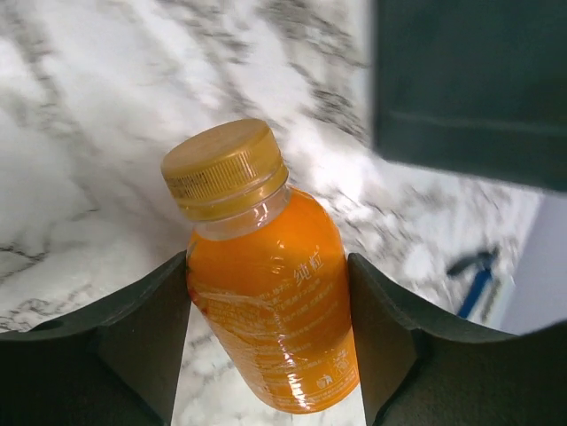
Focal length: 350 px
### Find the distance between the table at (80, 133) and the camera.
1: 27 centimeters
2: 14 centimeters
2

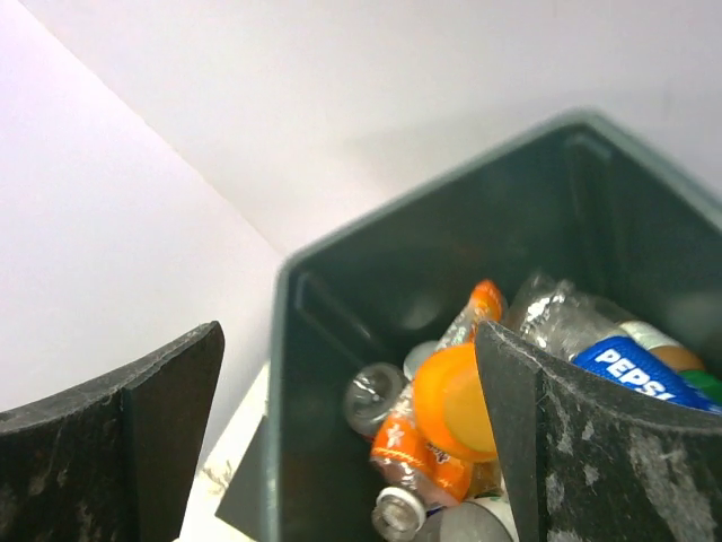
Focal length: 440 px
### Find the distance between the orange bottle at (451, 401) and the camera.
1: 25 centimeters
2: 51 centimeters
1

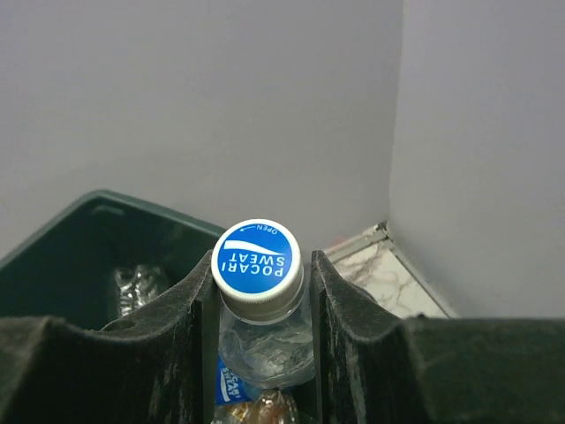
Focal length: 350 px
### Find the distance between the blue cap at (258, 258) and the camera.
1: 6 centimeters
2: 11 centimeters
2

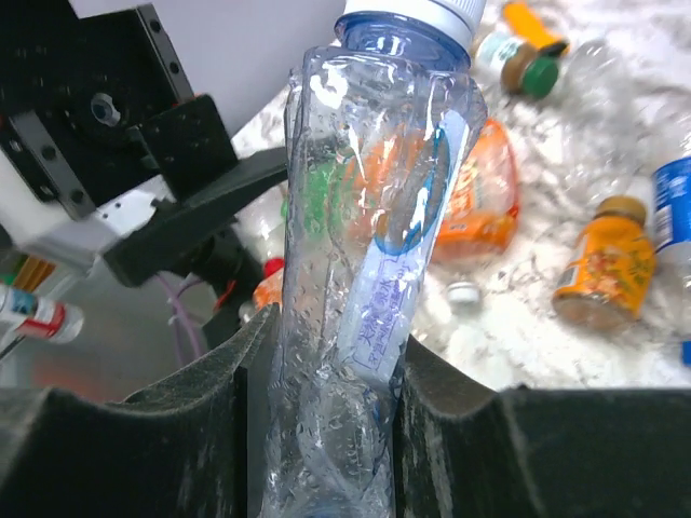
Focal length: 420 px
### Find the distance between point (443, 65) and the camera.
1: 19 centimeters
2: 41 centimeters
3: 87 centimeters
4: 9 centimeters
4

